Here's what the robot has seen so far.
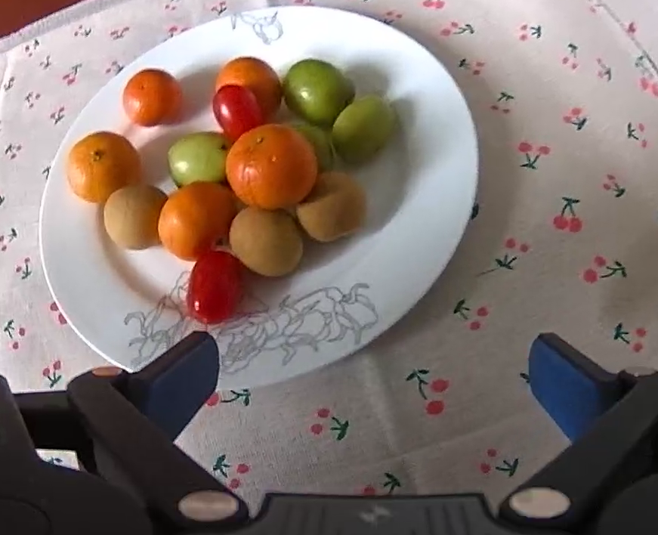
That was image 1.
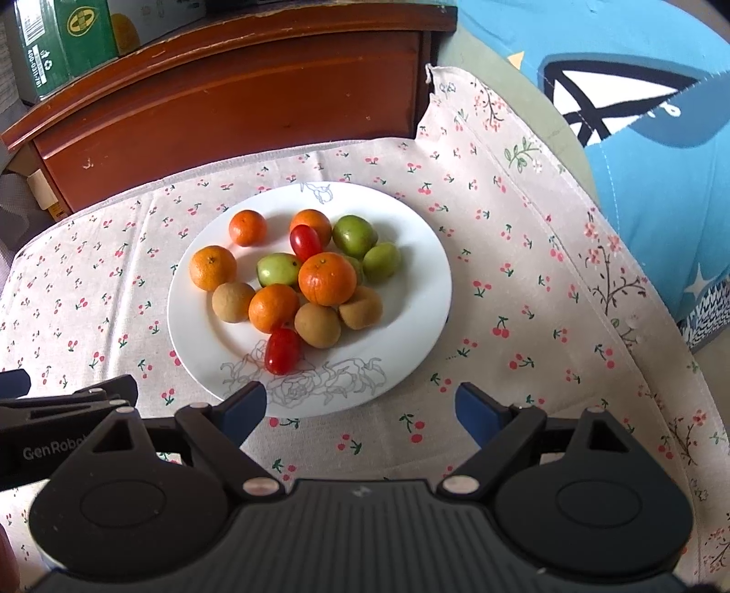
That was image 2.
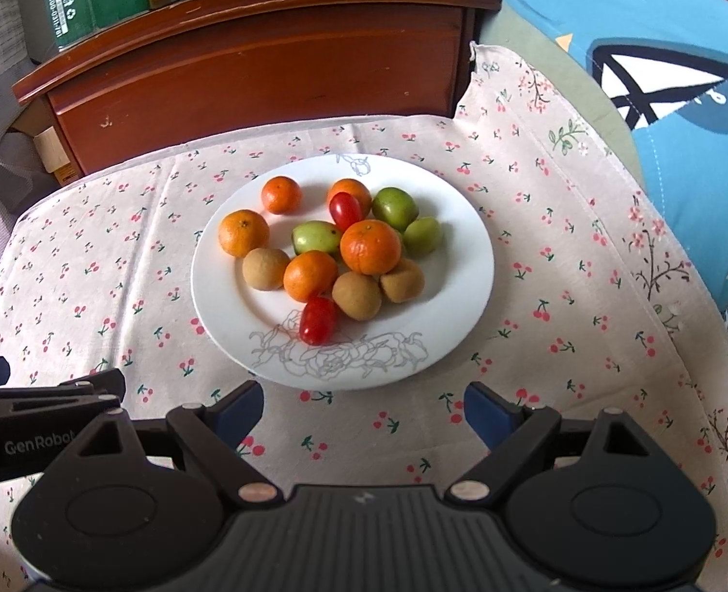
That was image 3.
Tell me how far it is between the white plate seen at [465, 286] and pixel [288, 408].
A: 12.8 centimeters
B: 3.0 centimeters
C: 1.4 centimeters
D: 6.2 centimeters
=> A: 12.8 centimeters
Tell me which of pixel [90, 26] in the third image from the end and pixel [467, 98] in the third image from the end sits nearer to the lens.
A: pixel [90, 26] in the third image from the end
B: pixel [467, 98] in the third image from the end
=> B: pixel [467, 98] in the third image from the end
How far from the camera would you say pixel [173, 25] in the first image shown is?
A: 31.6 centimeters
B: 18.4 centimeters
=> A: 31.6 centimeters
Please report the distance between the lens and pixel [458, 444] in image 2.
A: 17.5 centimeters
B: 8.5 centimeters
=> A: 17.5 centimeters
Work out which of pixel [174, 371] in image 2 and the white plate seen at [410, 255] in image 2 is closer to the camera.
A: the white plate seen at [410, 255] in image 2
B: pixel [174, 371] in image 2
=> B: pixel [174, 371] in image 2
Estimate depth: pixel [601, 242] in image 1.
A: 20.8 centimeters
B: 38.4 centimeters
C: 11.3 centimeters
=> A: 20.8 centimeters
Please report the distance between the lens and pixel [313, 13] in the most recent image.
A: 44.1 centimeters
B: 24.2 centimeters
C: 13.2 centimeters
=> B: 24.2 centimeters
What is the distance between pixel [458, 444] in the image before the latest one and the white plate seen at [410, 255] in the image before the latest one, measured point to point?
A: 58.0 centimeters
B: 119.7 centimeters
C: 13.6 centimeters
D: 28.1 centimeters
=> C: 13.6 centimeters
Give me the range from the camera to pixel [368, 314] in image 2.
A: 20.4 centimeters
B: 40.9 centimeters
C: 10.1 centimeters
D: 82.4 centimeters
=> A: 20.4 centimeters
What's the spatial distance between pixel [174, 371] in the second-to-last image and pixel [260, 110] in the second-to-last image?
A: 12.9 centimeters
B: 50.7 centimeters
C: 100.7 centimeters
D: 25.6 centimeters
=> D: 25.6 centimeters
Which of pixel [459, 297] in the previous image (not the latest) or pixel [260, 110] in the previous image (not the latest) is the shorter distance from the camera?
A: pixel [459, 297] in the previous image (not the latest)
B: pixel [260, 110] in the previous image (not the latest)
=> A: pixel [459, 297] in the previous image (not the latest)
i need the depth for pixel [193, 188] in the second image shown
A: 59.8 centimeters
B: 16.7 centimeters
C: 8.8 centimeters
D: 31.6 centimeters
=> D: 31.6 centimeters
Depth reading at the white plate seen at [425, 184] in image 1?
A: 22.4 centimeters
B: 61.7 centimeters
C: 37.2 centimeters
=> A: 22.4 centimeters
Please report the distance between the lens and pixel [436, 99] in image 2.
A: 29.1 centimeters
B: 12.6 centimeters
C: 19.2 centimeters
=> A: 29.1 centimeters
